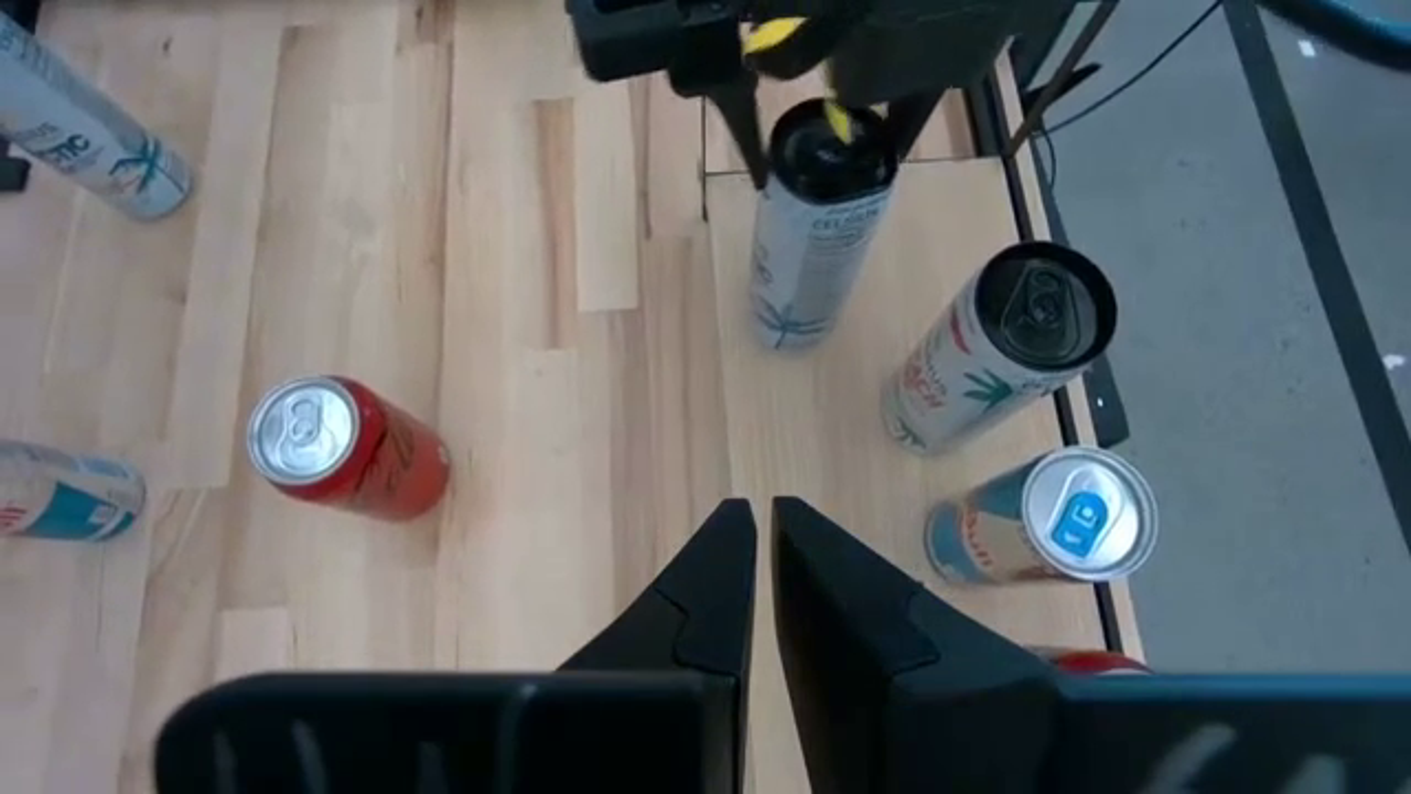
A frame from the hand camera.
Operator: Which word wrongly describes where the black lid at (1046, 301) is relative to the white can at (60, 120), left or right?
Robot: left
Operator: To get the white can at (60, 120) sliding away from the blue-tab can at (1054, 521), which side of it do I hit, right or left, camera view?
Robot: right
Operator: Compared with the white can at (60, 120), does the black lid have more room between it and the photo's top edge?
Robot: yes
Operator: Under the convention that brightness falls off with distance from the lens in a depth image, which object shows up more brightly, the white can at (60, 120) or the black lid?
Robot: the black lid
